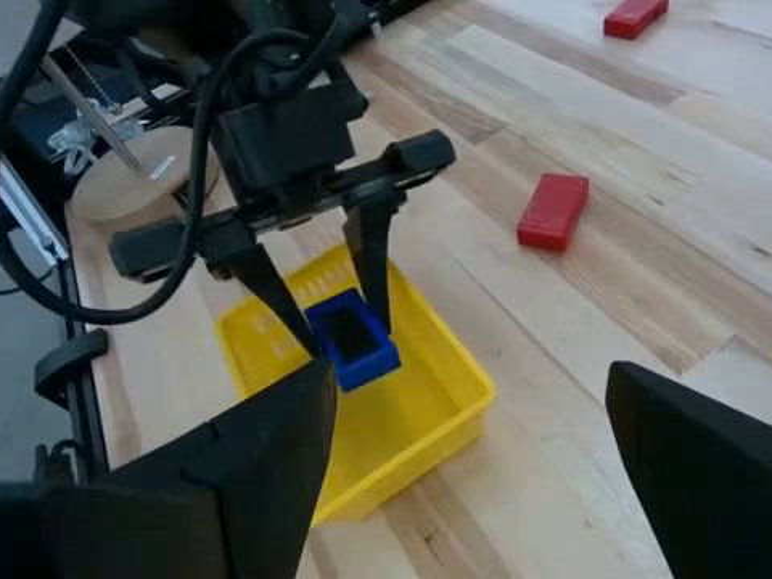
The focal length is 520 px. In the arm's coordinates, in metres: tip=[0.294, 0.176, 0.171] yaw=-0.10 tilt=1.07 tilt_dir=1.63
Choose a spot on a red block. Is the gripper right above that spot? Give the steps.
Red block: pixel (555, 208)
Going straight down, the gripper lands at: (552, 571)
Gap right in the picture ≈ 0.038 m
Gap up in the picture ≈ 0.229 m
Picture right, in the arm's axes = (cos(yaw), sin(yaw)) = (cos(-0.10), sin(-0.10)) = (0.995, -0.100)
Picture up, in the arm's axes = (-sin(yaw), cos(yaw)) = (0.100, 0.995)
Move = gap right × picture right + gap up × picture up = 0.038 × (0.995, -0.100) + 0.229 × (0.100, 0.995) = (0.061, 0.224) m
Target = tip + move = (0.294, 0.176) + (0.061, 0.224) = (0.355, 0.400) m
Length of the move = √(0.061² + 0.224²) = 0.232 m
Lined up (within 0.02 m)? 0.232 ≥ 0.02, so no
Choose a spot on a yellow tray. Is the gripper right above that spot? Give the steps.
Yellow tray: pixel (409, 418)
Going straight down, the gripper lands at: (552, 571)
Gap right in the picture ≈ -0.072 m
Gap up in the picture ≈ 0.087 m
Picture right, in the arm's axes = (cos(yaw), sin(yaw)) = (cos(-0.10), sin(-0.10)) = (0.995, -0.100)
Picture up, in the arm's axes = (-sin(yaw), cos(yaw)) = (0.100, 0.995)
Move = gap right × picture right + gap up × picture up = -0.072 × (0.995, -0.100) + 0.087 × (0.100, 0.995) = (-0.063, 0.094) m
Target = tip + move = (0.294, 0.176) + (-0.063, 0.094) = (0.231, 0.270) m
Length of the move = √((-0.063)² + 0.094²) = 0.113 m
Lined up (within 0.02 m)? 0.113 ≥ 0.02, so no
